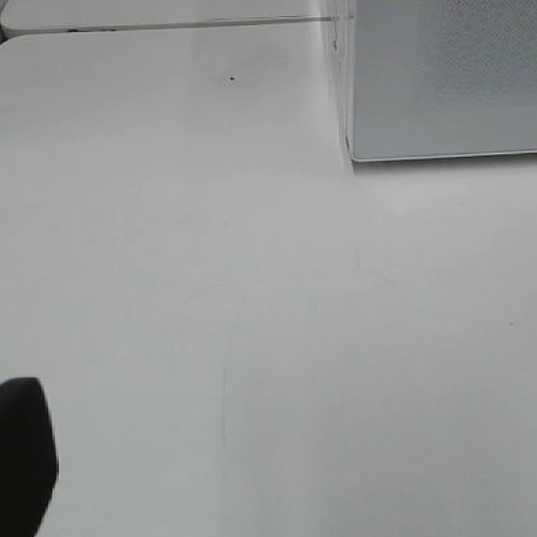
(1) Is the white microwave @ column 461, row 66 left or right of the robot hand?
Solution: right
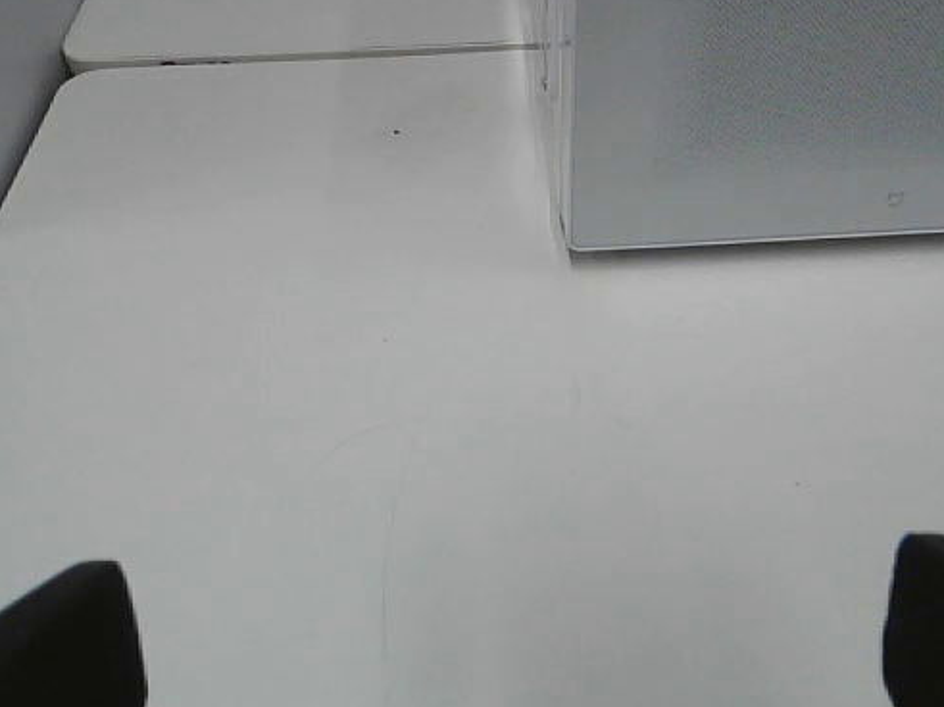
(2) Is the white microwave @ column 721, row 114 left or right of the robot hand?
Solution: right
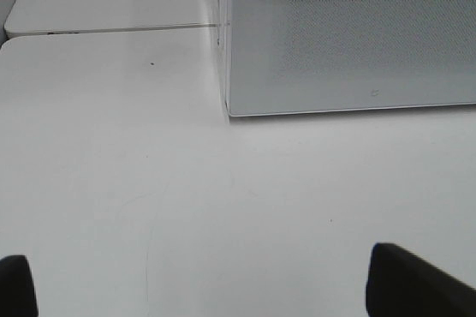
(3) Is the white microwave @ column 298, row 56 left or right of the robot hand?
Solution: right
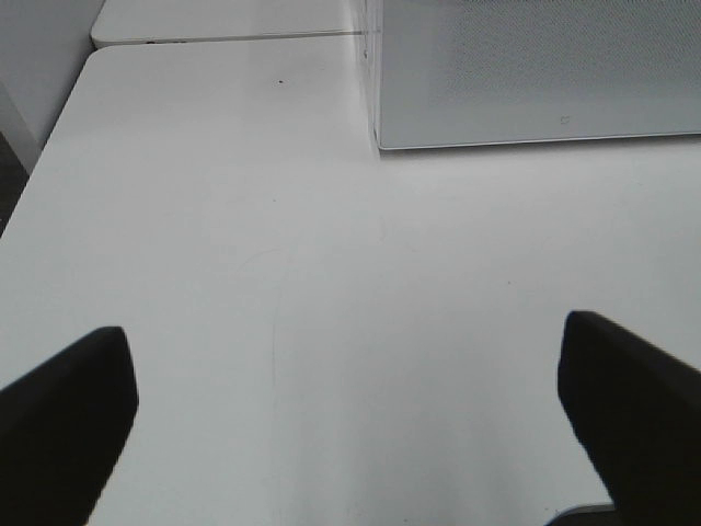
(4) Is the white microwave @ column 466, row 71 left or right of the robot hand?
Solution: right
